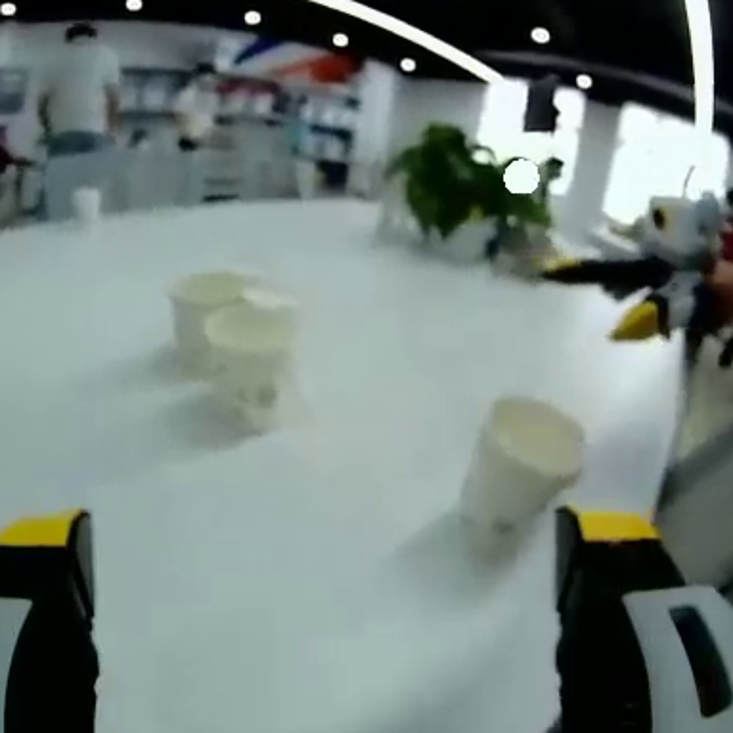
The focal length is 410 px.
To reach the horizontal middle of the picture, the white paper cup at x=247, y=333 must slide right.
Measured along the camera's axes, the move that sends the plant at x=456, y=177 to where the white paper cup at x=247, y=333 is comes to 339 millimeters left, 321 millimeters down and 429 millimeters back.
